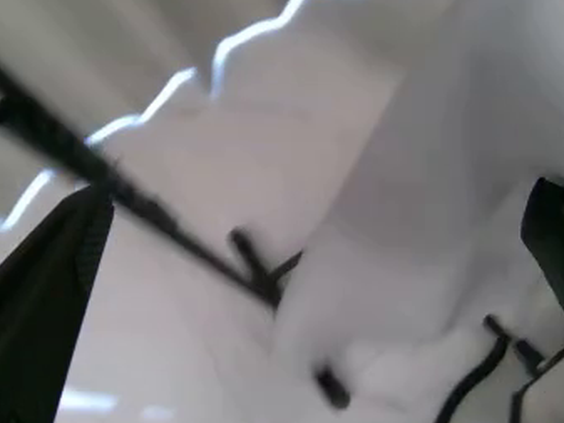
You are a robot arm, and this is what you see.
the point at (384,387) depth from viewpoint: 38.5in
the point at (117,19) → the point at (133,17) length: 1.3in
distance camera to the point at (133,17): 45.5in
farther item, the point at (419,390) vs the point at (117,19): The point at (117,19)
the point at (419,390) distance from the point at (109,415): 24.1in
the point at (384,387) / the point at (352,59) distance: 28.6in
